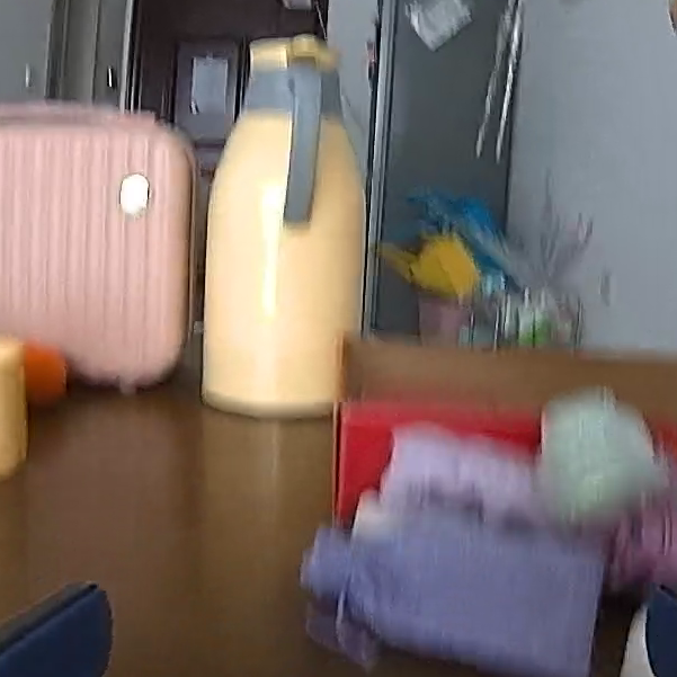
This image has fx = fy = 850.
Question: After spinning the image half a turn, is the pale green ball on the left-hand side?
Options: yes | no
Answer: yes

Question: If a depth cutoff kept only the closer of the tall yellow jug and the pale green ball, would the tall yellow jug be cut out?
Options: no | yes
Answer: yes

Question: Which side edge of the image, right or left, would the pale green ball reach if pushed sideways along the longest route out?
Options: right | left
Answer: left

Question: If the camera faces along -z, as in OpenGL, which would have the smaller z coordinate, the pale green ball or the tall yellow jug?
Options: the tall yellow jug | the pale green ball
Answer: the tall yellow jug

Question: If the robot kept only the right half of the image, would the part of the purple cloth at (454, 596) still be visible?
Options: yes | no
Answer: yes

